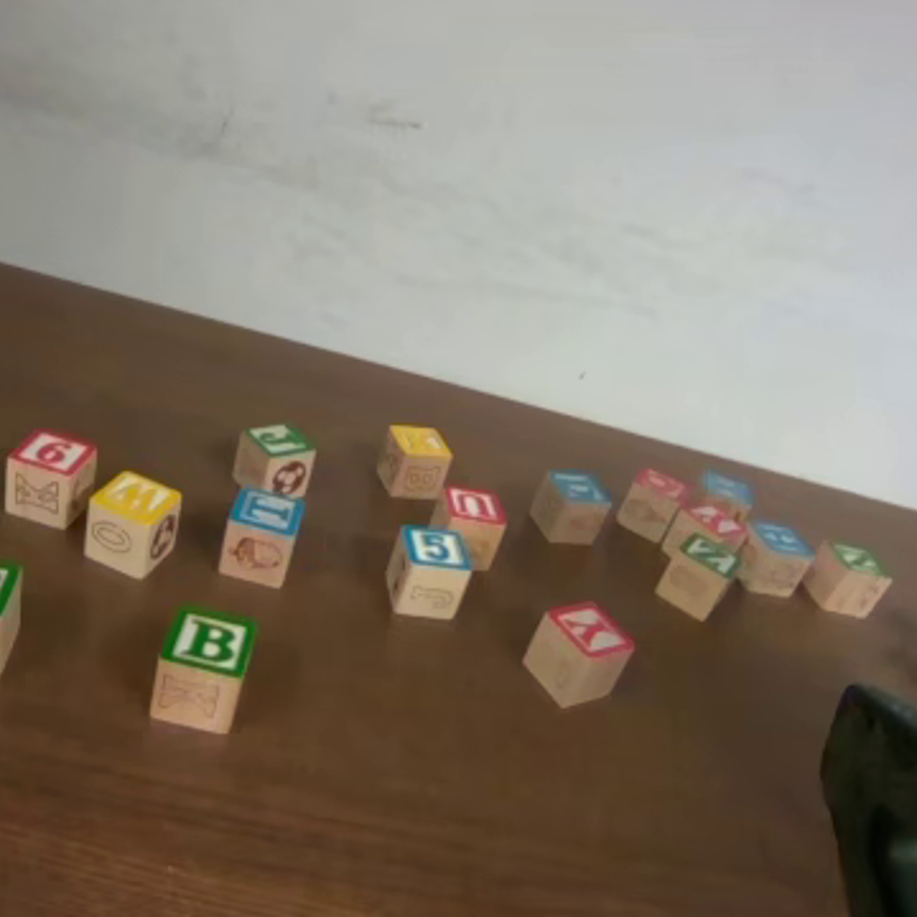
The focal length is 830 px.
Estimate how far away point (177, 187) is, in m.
0.580
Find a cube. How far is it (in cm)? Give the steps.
Location: (205, 658)
Edges: (187, 725), (217, 611)
Size in pixels = √((217 - 187)² + (725 - 611)²) = 118 px
Physical size ≈ 4.2 cm
Depth = focal length × physical size / size in pixels = 830 × 4.2 / 118 = 29.5 cm
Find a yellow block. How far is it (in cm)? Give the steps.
Location: (138, 497)
Edges: (108, 486), (167, 511)
Size in pixels = √((167 - 108)² + (511 - 486)²) = 64 px
Physical size ≈ 2.9 cm
Depth = focal length × physical size / size in pixels = 830 × 2.9 / 64 = 37.6 cm
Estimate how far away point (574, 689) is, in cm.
35.5
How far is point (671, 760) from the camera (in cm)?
35.0
